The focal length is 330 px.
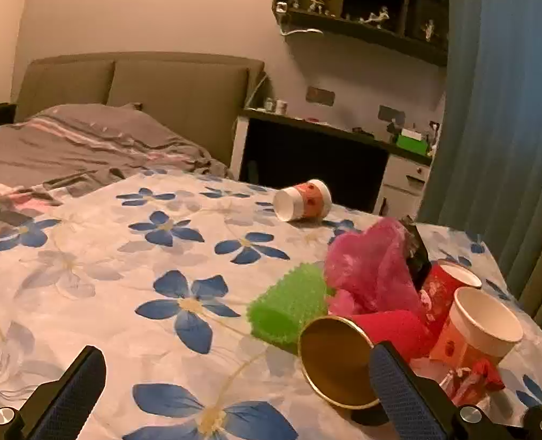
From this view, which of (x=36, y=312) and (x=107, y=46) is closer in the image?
(x=36, y=312)

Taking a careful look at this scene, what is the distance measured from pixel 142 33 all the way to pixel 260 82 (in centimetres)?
95.3

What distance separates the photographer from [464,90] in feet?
3.76

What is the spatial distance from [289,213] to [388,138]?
166.7cm

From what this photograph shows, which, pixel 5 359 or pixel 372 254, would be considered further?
pixel 372 254

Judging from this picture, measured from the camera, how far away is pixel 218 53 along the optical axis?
1.93 metres

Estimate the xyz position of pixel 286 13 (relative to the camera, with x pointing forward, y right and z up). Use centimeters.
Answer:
(159.6, 11.7, 118.6)

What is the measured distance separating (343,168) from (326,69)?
74.2 cm

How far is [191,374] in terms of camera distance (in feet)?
0.68

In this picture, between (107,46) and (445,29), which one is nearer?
(445,29)

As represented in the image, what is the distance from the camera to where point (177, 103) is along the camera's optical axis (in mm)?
1781

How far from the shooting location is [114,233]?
39.1 centimetres

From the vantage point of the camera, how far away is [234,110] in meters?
1.77

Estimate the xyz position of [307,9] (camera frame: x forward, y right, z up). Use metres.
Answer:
(1.691, 0.251, 1.293)

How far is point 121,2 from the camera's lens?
1838 millimetres

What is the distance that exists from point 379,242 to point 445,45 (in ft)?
6.46

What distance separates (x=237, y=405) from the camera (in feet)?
0.62
